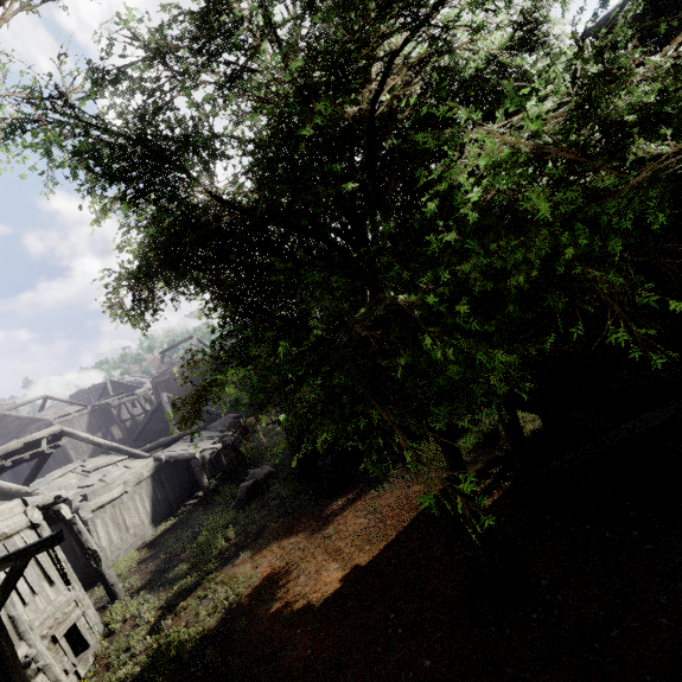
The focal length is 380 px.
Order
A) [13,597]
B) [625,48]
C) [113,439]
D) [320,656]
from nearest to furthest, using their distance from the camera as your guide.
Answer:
[625,48]
[320,656]
[13,597]
[113,439]

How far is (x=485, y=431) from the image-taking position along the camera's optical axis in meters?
13.6

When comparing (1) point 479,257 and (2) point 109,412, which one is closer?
(1) point 479,257

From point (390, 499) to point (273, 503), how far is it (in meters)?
6.08

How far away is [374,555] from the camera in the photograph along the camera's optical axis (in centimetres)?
1002

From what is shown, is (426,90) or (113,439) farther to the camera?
(113,439)

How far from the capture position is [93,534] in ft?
50.7

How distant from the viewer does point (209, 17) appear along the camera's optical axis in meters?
5.00

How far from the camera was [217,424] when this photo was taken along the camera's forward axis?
91.2ft

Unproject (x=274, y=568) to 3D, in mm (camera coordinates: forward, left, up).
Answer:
(11337, 1998, -6933)

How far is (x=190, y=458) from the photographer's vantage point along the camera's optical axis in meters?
20.2

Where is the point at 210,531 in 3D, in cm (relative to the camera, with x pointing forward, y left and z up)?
(1590, 548, -809)

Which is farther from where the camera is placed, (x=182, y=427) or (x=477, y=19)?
(x=182, y=427)

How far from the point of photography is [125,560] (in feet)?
53.6

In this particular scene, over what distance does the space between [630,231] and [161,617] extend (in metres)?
14.4

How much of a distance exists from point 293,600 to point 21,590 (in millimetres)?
6610

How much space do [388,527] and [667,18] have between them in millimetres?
11899

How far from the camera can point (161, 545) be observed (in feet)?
54.2

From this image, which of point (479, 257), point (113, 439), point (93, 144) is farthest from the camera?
point (113, 439)

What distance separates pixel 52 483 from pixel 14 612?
363 inches

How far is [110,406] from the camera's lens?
43.8m

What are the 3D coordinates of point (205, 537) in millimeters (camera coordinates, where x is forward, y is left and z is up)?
(14906, 5321, -7820)

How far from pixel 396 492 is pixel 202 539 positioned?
7.66 m
